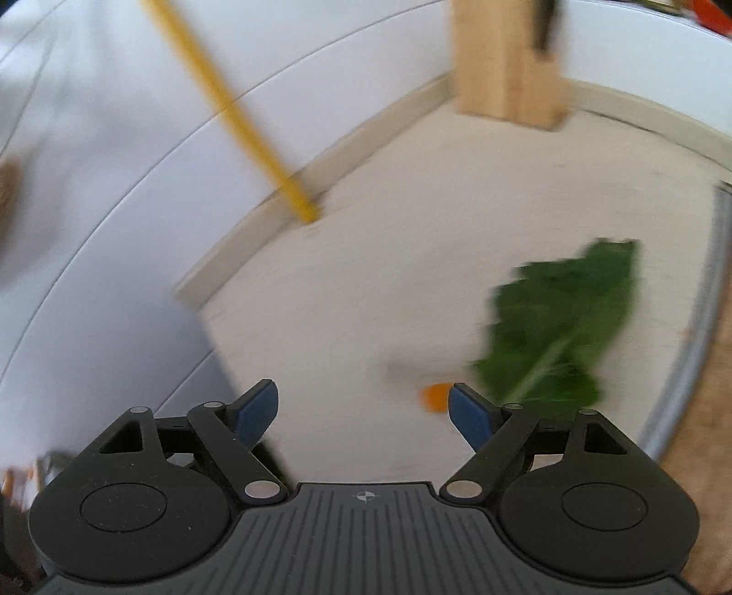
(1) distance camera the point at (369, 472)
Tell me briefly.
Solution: The point at (369, 472) sits 21.5 cm from the camera.
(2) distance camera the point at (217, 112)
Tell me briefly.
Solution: The point at (217, 112) sits 30.0 cm from the camera.
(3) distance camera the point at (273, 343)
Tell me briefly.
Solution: The point at (273, 343) sits 31.3 cm from the camera.
